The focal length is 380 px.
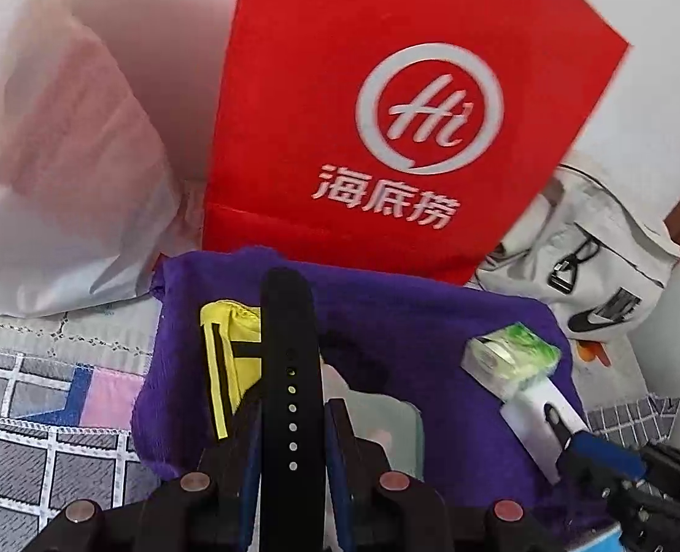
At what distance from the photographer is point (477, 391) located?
27.5 cm

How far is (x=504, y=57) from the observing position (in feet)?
0.542

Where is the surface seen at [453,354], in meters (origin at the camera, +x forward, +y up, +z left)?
(0.286, -0.060, -0.092)

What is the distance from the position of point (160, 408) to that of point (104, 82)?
0.509 ft

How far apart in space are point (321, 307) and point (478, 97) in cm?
16.6

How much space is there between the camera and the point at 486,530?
0.201ft

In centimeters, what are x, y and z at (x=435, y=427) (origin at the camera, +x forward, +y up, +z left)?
(24.0, -10.2, -6.8)

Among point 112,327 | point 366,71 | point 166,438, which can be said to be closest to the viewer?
point 166,438

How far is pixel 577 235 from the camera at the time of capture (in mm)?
298

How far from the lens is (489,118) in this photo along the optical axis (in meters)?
0.194

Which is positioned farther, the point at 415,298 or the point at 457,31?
the point at 415,298

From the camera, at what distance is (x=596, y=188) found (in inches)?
10.60

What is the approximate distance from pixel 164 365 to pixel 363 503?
0.137 metres

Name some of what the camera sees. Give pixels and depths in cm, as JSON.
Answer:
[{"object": "green tissue pack", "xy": [513, 358], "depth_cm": 25.6}, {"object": "white foam block", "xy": [531, 410], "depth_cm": 24.8}, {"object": "purple towel", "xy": [421, 355], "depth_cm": 27.4}, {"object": "red paper bag", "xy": [390, 103], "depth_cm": 18.6}]

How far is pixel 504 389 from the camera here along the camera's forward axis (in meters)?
0.249

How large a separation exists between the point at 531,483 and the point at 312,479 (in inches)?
9.14

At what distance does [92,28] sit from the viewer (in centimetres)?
18.6

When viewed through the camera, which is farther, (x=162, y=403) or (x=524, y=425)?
(x=524, y=425)
